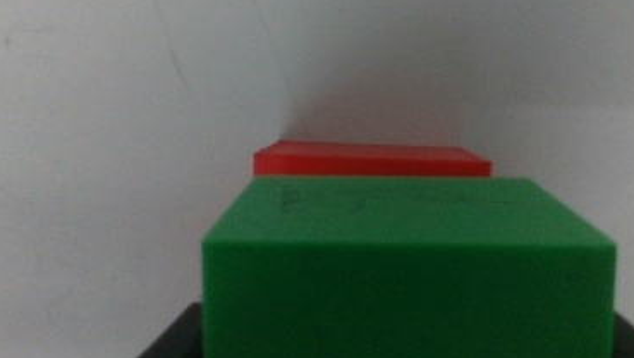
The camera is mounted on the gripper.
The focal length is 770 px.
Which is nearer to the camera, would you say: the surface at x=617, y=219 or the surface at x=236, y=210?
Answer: The surface at x=236, y=210
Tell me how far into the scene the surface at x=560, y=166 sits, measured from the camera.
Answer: Approximately 0.206 m
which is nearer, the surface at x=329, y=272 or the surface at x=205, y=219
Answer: The surface at x=329, y=272
